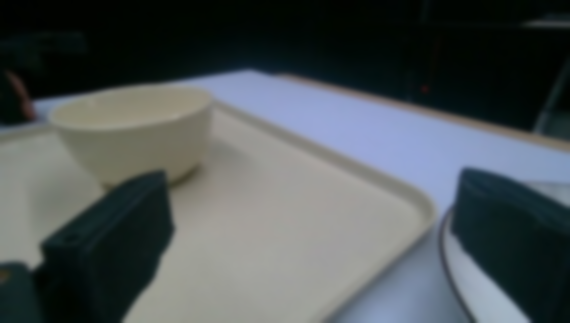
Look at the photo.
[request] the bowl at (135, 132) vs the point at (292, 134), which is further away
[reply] The point at (292, 134)
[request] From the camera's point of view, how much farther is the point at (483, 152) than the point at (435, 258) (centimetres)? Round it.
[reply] 13cm
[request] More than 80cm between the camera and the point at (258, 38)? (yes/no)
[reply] Yes
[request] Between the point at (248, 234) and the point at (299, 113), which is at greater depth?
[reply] The point at (299, 113)
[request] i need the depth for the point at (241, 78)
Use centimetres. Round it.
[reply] 62cm
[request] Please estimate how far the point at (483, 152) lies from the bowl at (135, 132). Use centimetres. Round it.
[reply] 32cm
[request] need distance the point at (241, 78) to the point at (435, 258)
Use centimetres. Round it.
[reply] 53cm
